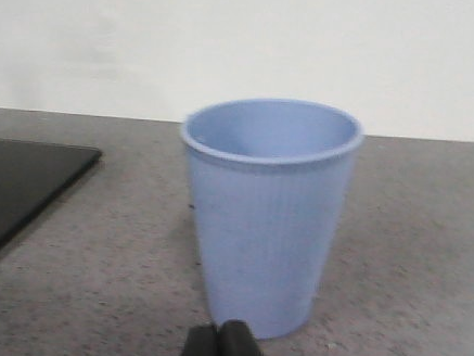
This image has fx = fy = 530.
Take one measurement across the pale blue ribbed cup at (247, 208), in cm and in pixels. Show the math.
True span ≈ 6.9 cm
Opposite edges: (191, 191), (333, 234)
Apparent span = √((333 − 191)² + (234 − 191)²) = 148 px
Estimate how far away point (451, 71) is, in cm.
48.0
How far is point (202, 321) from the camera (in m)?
0.28
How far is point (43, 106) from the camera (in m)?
0.59
